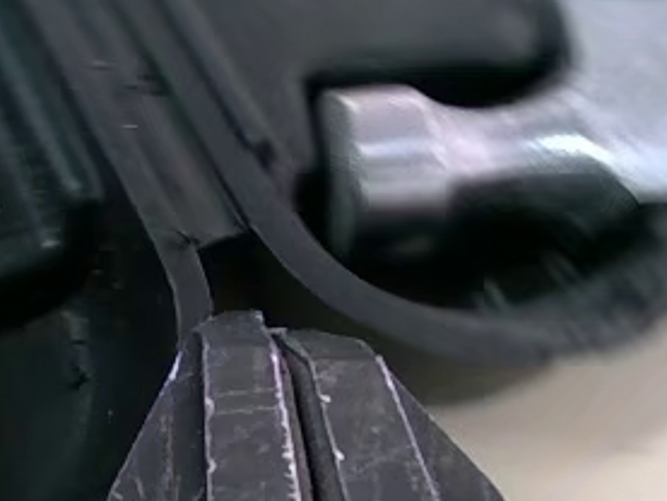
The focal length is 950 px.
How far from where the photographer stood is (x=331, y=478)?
0.065 m

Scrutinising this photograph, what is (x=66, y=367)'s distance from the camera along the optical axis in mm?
108

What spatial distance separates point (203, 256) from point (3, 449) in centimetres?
3.2

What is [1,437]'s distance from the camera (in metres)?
0.103

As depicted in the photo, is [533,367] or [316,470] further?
[533,367]

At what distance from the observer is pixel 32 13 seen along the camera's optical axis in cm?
10.8

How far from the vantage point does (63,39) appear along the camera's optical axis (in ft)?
0.350

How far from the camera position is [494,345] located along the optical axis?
101mm

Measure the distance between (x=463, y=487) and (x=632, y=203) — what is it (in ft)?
0.190

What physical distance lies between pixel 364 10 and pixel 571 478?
0.220 feet

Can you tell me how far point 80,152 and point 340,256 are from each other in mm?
31

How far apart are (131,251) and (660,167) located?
60 millimetres

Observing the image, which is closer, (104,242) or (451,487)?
(451,487)

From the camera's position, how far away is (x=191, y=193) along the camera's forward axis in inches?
4.02

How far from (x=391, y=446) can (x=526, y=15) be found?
73 mm

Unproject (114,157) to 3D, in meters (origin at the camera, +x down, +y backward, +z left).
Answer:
(-0.010, -0.100, 0.023)

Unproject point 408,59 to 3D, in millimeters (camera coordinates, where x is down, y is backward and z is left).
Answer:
(-23, -119, -9)

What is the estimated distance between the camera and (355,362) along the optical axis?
7.9cm

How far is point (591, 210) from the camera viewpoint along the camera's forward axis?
0.113 meters

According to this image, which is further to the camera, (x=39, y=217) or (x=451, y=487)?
(x=39, y=217)

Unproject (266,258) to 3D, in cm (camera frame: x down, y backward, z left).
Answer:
(0.1, -10.3, 0.7)
